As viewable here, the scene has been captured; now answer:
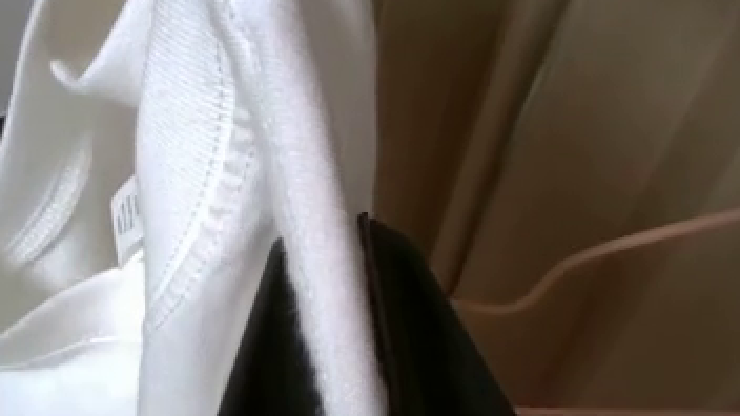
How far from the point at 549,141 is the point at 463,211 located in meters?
0.150

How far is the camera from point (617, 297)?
27.60 inches

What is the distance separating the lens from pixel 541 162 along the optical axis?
690 millimetres

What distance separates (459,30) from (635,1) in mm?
230

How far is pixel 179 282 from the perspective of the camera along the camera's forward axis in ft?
0.448

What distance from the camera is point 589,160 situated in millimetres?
672

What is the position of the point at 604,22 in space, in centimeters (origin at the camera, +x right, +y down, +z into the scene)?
(19.1, -15.1, 59.8)

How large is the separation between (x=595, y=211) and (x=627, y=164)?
0.202 ft

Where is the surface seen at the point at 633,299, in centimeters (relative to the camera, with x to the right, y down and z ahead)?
(25.3, 9.0, 67.8)

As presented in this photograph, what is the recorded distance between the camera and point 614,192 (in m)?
0.676

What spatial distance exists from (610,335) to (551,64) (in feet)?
0.934

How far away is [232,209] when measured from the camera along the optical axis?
0.131m

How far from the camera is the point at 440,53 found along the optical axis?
806 mm

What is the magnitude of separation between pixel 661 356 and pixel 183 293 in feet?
2.144

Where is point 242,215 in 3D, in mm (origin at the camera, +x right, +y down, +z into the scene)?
(-25, 2, 131)

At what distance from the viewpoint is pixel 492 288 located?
2.682ft

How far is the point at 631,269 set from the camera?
677mm

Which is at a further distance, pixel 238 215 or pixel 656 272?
pixel 656 272

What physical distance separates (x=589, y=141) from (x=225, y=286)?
579 millimetres

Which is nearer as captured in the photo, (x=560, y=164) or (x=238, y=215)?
(x=238, y=215)
